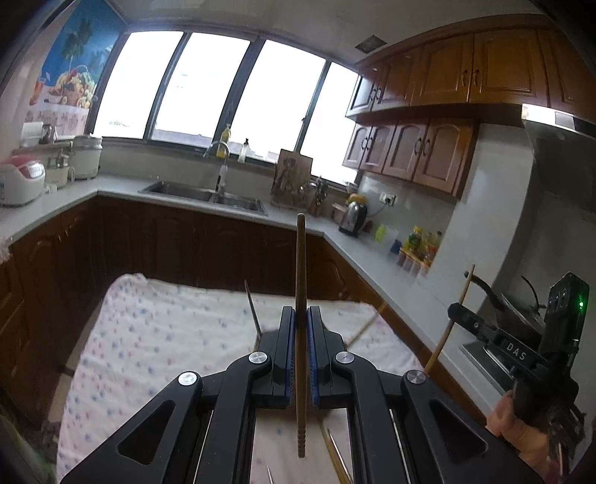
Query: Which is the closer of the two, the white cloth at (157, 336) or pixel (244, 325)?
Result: The white cloth at (157, 336).
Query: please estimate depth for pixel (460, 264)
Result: 83 centimeters.
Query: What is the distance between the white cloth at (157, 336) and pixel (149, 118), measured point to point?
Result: 186 centimeters.
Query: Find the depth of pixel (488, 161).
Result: 70 centimeters.
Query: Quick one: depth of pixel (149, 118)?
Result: 131 centimeters.
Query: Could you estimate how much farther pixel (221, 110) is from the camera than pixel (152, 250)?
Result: 41 centimeters.
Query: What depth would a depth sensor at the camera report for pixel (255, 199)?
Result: 166 centimeters.
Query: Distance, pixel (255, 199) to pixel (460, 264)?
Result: 140 centimeters.
